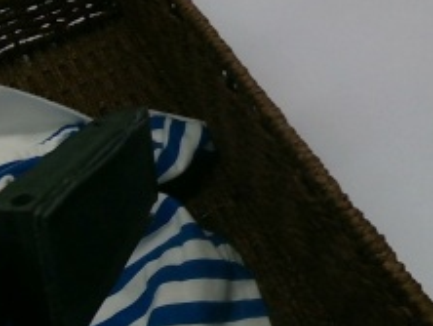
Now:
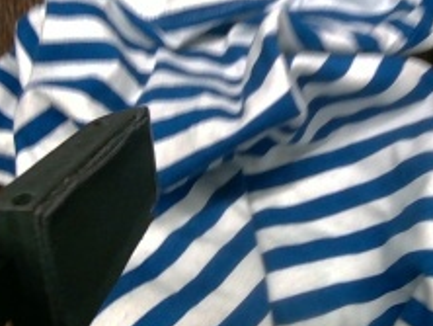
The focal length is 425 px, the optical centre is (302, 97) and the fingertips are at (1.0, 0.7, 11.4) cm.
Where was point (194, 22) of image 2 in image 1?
out of view
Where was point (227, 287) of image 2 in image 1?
out of view
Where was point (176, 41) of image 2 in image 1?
out of view
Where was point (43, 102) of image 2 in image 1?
out of view
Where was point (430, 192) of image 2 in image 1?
[159, 302]
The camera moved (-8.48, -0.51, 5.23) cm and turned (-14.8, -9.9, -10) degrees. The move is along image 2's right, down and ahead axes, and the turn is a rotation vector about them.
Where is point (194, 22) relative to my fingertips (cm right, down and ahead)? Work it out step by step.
Match in image 1: out of view, so can't triangulate
Depth by eye: about 19.1 cm
Right of the camera = (x - centre x) * depth / focal length = (194 - 302) * 19.1 / 425 = -4.9 cm
Down from the camera = (y - centre y) * depth / focal length = (22 - 97) * 19.1 / 425 = -3.4 cm
From the fingertips = (right, down, depth) - fingertips = (-4.9, -3.4, 19.1) - (1.0, 0.7, 11.4) = (-5.9, -4.1, 7.7) cm
Between the fingers? no
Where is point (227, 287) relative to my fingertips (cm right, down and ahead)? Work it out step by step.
Match in image 1: out of view, so can't triangulate
Depth by eye: about 15.6 cm
Right of the camera = (x - centre x) * depth / focal length = (227 - 302) * 15.6 / 425 = -2.8 cm
Down from the camera = (y - centre y) * depth / focal length = (287 - 97) * 15.6 / 425 = 7.0 cm
From the fingertips = (right, down, depth) - fingertips = (-2.8, 7.0, 15.6) - (1.0, 0.7, 11.4) = (-3.8, 6.3, 4.2) cm
Between the fingers? no
